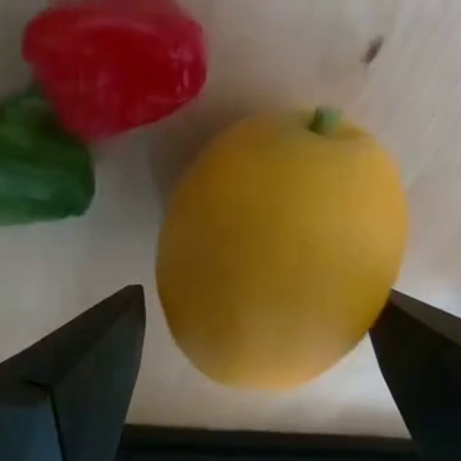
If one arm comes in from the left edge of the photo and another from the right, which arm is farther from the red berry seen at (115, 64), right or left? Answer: Right.
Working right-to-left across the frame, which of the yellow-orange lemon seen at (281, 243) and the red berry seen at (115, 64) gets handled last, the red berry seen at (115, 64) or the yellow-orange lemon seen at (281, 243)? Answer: The red berry.
